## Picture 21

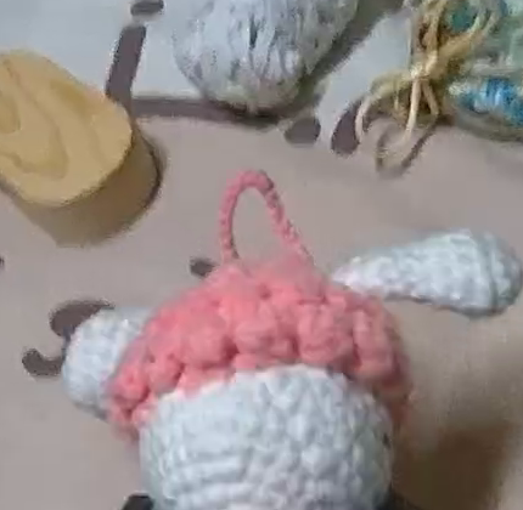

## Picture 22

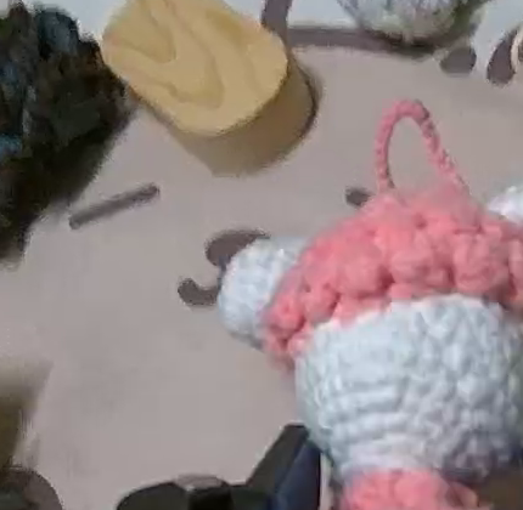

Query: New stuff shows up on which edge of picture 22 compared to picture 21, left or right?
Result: Left
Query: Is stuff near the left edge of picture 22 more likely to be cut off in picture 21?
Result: Yes
